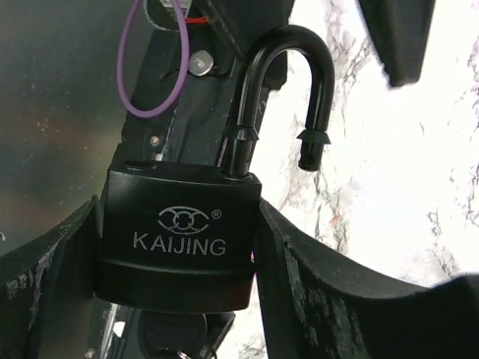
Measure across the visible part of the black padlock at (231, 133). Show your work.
Real span ≈ 10.7 cm
Opposite edges: (141, 308), (288, 25)
Span in the image = sqrt((288 - 141)^2 + (308 - 25)^2) = 319 px
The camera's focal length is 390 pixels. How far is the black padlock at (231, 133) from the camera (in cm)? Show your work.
Distance = focal length * real span / span in the image = 390 * 10.7 / 319 = 13.1 cm
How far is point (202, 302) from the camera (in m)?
0.128
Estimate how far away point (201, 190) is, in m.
0.124
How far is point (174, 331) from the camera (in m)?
0.140
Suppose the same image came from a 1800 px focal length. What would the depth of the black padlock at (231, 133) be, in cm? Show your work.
Distance = focal length * real span / span in the image = 1800 * 10.7 / 319 = 60.4 cm
